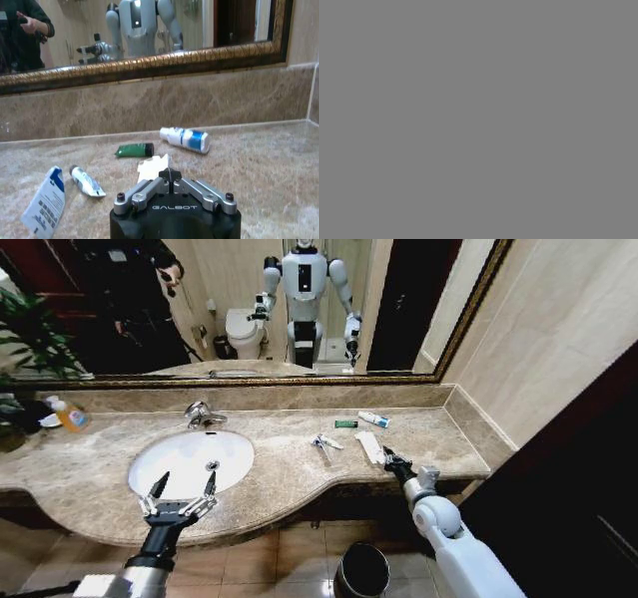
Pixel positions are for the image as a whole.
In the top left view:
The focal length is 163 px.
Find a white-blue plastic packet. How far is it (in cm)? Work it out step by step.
Location: (45, 201)
Opposite edges: (34, 196), (62, 210)
Span in pixels = √((62 − 34)² + (210 − 196)²) = 31 px
Real span ≈ 5.3 cm
Depth = focal length × real span / span in pixels = 163 × 5.3 / 31 = 27.9 cm
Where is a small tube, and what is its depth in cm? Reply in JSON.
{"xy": [85, 180], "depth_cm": 32.7}
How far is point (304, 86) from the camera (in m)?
0.430
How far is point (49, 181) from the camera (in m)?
0.295
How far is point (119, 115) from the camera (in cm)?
52.5
